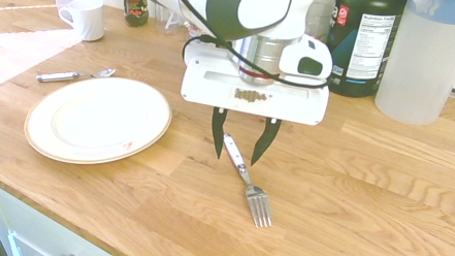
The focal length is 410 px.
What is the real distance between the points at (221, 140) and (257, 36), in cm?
18.4
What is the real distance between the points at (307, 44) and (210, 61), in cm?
12.3
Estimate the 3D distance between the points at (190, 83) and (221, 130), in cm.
9.0
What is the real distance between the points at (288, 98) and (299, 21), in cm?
10.8
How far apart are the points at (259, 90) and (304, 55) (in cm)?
7.8
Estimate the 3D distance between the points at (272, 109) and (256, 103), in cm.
2.4
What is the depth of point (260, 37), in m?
0.475
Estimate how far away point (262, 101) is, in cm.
54.9
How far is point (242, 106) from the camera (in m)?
0.560
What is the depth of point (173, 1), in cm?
43.4
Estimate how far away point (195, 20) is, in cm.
41.9
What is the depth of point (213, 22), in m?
0.398
